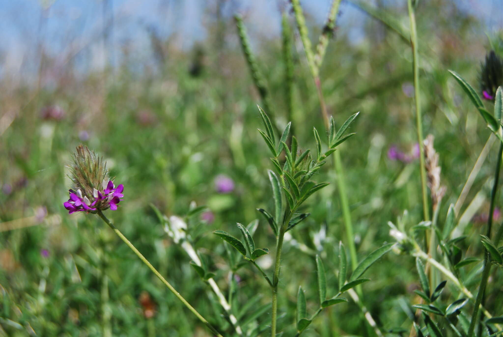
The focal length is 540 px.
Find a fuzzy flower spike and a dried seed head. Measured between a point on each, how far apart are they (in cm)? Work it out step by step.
Fuzzy flower spike: at (91, 184), depth ≈ 18.7 cm
Dried seed head: at (433, 171), depth ≈ 22.5 cm
Gap across the image ≈ 13.1 cm
Depth gap = 22.5 - 18.7 = 3.8 cm
Distance = √(gap across the image² + depth gap²) = √(13.1² + 3.8²) = 13.6 cm
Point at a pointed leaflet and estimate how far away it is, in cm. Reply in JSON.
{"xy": [276, 196], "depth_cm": 19.7}
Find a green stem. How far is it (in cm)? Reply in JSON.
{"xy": [159, 274], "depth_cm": 18.2}
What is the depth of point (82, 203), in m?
0.184
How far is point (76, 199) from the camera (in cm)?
18.4
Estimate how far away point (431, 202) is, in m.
0.232
